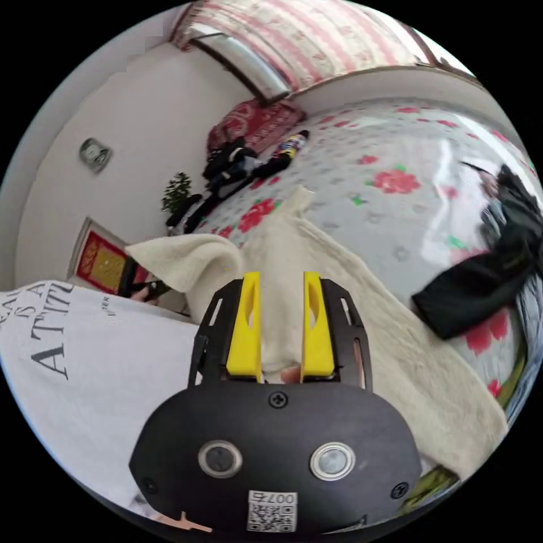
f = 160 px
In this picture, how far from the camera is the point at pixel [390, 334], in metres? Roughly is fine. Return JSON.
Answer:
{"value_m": 0.22}
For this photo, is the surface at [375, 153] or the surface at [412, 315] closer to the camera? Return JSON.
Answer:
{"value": "surface at [412, 315]"}
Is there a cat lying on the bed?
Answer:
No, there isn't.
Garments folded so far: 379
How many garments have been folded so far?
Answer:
379 garments
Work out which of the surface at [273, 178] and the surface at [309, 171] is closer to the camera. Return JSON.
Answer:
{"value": "surface at [309, 171]"}
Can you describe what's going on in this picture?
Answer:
A black gripper with yellow jaws is over a cream-colored cloth on a bed with a red-flowered cover, with dark clothes lying nearby and a white garment with lettering on the left.
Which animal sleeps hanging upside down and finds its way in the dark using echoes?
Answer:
Many bats sleep hanging upside down and use echoes to find their way in the dark.
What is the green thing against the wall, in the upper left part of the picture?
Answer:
It looks like a leafy green plant.
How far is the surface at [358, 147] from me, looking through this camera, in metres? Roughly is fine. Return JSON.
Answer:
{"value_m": 0.54}
